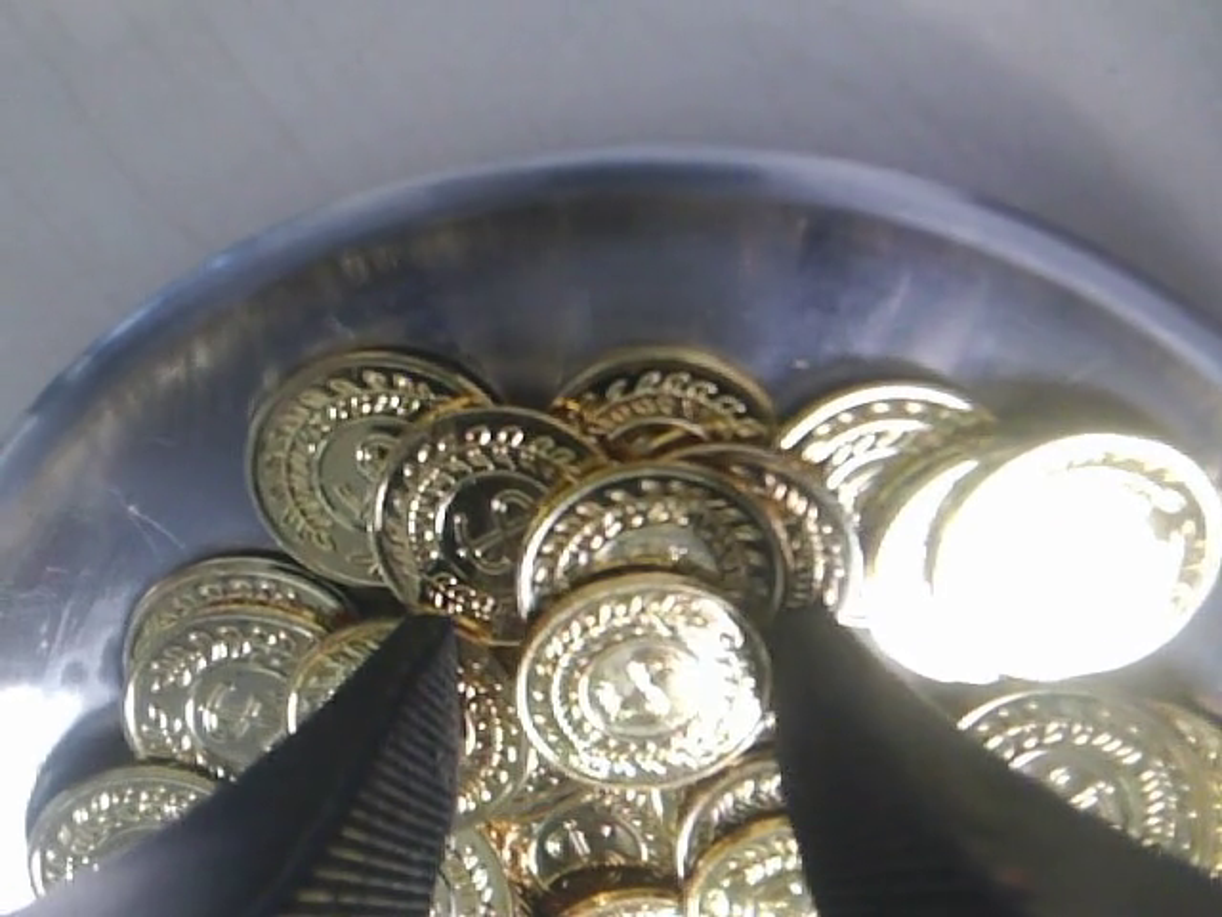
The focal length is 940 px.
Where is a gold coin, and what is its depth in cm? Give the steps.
Location: (646, 402)
Endpoints: (556, 413), (759, 387)
Size in the image = √((759 − 556)² + (413 − 387)²) = 205 px
Actual size ≈ 2.4 cm
Depth = focal length × actual size / size in the image = 940 × 2.4 / 205 = 11.0 cm
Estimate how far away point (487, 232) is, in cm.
10.6
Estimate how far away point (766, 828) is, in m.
0.13
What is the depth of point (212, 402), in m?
0.11
